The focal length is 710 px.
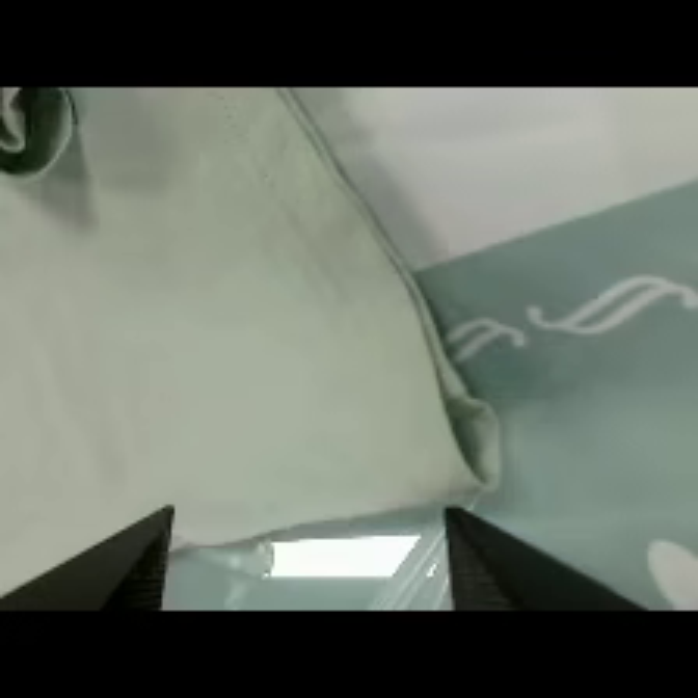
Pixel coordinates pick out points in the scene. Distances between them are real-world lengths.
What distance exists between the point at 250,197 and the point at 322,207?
2.3 cm

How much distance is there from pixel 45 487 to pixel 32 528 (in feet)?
0.12

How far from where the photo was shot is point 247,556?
0.914 ft

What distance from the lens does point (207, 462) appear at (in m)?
0.26

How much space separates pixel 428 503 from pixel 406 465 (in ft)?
0.04

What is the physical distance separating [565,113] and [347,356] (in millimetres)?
85

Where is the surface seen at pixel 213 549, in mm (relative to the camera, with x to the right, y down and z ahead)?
(-36, 66, 291)

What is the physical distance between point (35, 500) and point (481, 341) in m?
0.25

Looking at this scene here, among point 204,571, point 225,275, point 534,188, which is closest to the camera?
point 534,188

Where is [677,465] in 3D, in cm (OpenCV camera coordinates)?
(8.8, 1.8, 16.9)

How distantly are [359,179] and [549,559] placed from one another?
3.96 inches

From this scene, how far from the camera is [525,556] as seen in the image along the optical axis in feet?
0.52

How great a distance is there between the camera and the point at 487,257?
170 millimetres

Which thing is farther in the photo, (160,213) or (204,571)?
(204,571)

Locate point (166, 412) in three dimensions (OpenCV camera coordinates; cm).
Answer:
(-5.0, 0.9, 26.0)

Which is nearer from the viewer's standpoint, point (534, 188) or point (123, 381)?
point (534, 188)

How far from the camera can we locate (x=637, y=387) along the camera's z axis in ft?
0.54

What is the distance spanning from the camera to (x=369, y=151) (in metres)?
0.17

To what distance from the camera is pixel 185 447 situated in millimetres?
263

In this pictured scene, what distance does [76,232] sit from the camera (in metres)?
0.24

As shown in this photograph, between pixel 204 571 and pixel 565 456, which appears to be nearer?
pixel 565 456

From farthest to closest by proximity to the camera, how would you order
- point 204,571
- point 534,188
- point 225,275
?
point 204,571
point 225,275
point 534,188

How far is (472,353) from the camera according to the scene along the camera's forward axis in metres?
0.18
